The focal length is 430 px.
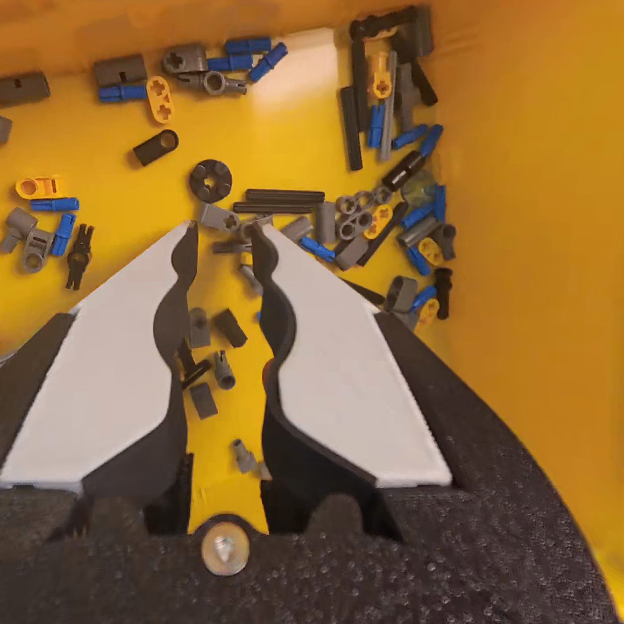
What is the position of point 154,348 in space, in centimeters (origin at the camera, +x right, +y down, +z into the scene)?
(-3.2, 0.7, 8.2)

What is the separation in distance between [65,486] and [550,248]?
6.23 inches

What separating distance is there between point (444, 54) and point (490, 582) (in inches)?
6.66

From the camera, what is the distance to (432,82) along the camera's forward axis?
175 mm

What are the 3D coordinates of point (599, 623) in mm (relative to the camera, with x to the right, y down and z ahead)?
(31, 34, 60)

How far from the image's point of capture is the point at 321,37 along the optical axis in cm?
15.2

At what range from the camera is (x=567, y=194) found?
14.9 cm

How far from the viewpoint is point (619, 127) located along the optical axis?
5.10 inches

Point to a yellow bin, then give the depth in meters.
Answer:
[552, 198], 0.154 meters

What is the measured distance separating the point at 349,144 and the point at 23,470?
0.497 feet

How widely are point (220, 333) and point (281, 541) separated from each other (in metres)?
0.129

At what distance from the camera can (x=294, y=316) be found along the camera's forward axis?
9.6 cm

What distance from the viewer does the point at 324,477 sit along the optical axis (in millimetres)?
73

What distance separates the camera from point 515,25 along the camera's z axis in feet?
0.463

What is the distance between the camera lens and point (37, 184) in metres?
0.125
